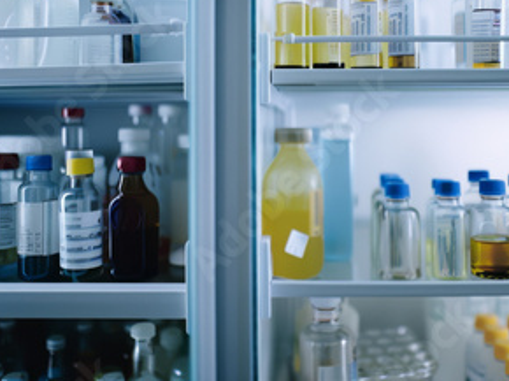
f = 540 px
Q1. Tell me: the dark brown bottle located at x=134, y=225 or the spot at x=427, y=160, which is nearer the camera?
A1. the dark brown bottle located at x=134, y=225

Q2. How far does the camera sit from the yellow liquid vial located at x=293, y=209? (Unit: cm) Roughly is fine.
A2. approx. 59 centimetres

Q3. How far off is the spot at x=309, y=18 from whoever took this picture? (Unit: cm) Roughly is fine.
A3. approx. 60 centimetres

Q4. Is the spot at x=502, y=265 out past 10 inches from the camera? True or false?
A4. true

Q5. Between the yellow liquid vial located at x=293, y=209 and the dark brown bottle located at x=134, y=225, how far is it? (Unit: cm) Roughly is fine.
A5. approx. 17 centimetres

